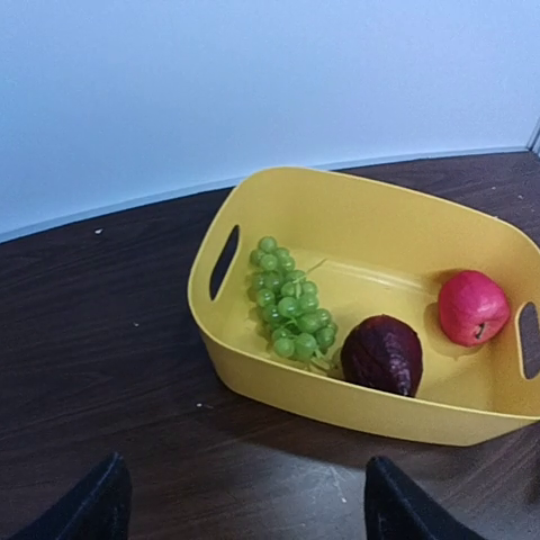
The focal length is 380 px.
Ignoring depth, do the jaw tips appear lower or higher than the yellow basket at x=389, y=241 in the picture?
lower

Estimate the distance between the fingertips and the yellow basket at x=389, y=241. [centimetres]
34.0

